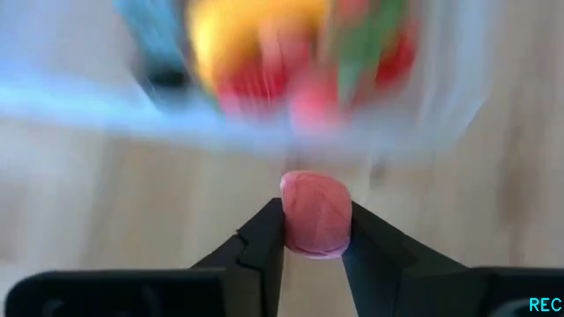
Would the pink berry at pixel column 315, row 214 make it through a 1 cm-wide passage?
no

